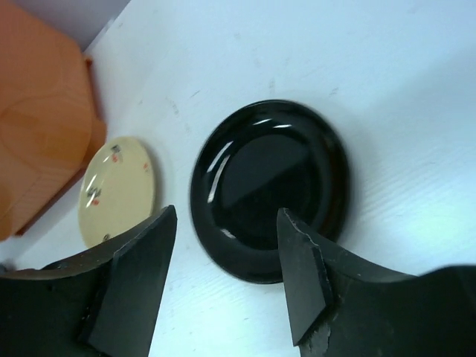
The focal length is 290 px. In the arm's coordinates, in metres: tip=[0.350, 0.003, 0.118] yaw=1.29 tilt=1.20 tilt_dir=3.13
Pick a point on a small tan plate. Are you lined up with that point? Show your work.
Small tan plate: at (117, 187)
Where the gripper would land if lowered straight down: (303, 228)
Gap right in the image ≈ -0.245 m
Gap up in the image ≈ 0.060 m
Image right, in the arm's axes = (cos(yaw), sin(yaw)) = (cos(1.29), sin(1.29)) = (0.277, 0.961)
Image up, in the arm's axes = (-sin(yaw), cos(yaw)) = (-0.961, 0.277)
Move = gap right × image right + gap up × image up = -0.245 × (0.277, 0.961) + 0.060 × (-0.961, 0.277) = (-0.126, -0.219) m
Goal = tip + move = (0.350, 0.003) + (-0.126, -0.219) = (0.224, -0.216) m
Distance to move = √((-0.126)² + (-0.219)²) = 0.253 m
Lined up (within 0.02 m)? 0.253 ≥ 0.02, so no
